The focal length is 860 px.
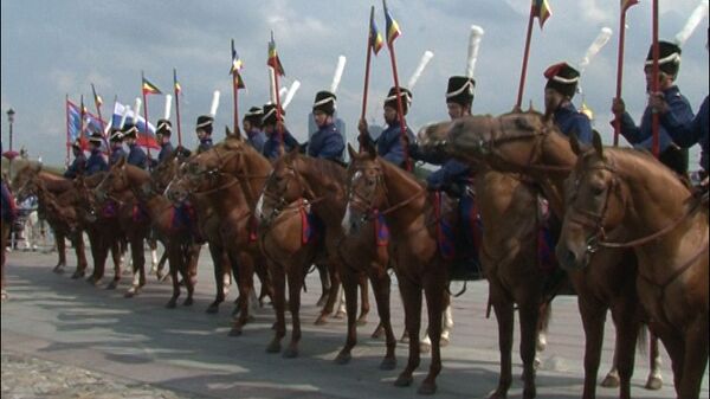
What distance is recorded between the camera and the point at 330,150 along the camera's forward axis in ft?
37.8

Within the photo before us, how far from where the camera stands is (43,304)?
14992 millimetres

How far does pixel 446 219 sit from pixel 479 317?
539 cm

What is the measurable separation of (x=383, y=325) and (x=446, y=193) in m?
1.88

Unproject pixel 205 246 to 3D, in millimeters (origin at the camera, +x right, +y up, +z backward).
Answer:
(-5319, -1682, -30641)

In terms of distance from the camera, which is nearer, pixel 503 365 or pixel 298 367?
pixel 503 365

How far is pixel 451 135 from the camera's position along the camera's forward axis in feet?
22.6

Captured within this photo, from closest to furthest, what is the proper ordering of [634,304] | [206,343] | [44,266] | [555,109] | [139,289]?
[634,304] < [555,109] < [206,343] < [139,289] < [44,266]

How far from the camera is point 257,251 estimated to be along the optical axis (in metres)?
12.4

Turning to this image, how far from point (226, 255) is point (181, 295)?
10.2 ft

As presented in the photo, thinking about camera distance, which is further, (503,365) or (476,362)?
(476,362)

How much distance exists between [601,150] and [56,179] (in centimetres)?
1623

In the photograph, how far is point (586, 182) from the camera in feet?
18.2

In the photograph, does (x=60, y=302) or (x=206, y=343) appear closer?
(x=206, y=343)

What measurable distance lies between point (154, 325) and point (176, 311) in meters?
1.41

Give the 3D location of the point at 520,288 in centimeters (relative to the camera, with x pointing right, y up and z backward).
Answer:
(144, -78, -754)

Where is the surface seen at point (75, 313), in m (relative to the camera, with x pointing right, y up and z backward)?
(-4.67, -1.89, -14.38)

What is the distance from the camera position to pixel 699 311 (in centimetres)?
539

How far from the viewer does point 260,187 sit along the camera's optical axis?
11766 mm

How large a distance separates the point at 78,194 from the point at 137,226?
266 cm

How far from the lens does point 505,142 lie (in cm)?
680

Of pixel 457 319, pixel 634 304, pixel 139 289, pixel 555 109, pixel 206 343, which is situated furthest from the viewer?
pixel 139 289

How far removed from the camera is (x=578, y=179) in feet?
18.5
